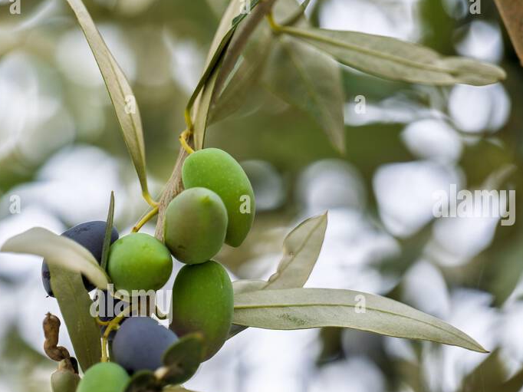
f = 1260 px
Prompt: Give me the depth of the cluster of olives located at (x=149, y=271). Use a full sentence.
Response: The camera is separated from the cluster of olives located at (x=149, y=271) by 10.4 in.

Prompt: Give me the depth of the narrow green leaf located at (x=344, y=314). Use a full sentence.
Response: The camera is separated from the narrow green leaf located at (x=344, y=314) by 11.1 in.

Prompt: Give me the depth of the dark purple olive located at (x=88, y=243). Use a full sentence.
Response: The camera is separated from the dark purple olive located at (x=88, y=243) by 11.4 in.

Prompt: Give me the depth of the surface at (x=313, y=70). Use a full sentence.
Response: The camera is separated from the surface at (x=313, y=70) by 14.3 in.

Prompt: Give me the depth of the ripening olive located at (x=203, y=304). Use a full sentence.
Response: The camera is separated from the ripening olive located at (x=203, y=304) by 10.5 in.

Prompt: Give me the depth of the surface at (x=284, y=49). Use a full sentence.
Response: The camera is separated from the surface at (x=284, y=49) by 14.2 in.

